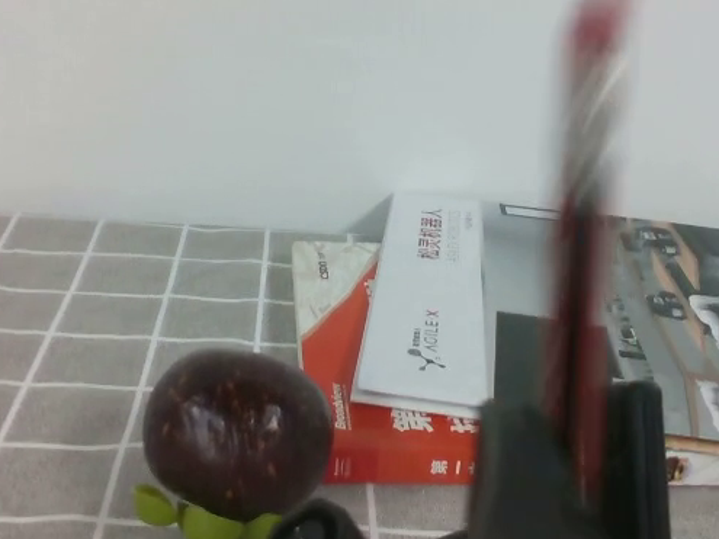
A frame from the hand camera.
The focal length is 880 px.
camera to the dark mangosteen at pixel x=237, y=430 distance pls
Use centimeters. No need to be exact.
I'd say 30 centimeters.
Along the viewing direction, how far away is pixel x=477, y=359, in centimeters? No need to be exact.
It's roughly 39 centimeters from the lens.
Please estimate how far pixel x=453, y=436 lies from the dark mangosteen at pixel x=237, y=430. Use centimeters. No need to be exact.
Roughly 10 centimeters in a straight line.
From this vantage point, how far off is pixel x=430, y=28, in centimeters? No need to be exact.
Around 47 centimeters.
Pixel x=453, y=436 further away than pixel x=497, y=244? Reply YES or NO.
NO.
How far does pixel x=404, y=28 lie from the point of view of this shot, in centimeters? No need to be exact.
Approximately 47 centimeters.
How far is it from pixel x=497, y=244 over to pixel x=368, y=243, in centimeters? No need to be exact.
That's roughly 7 centimeters.
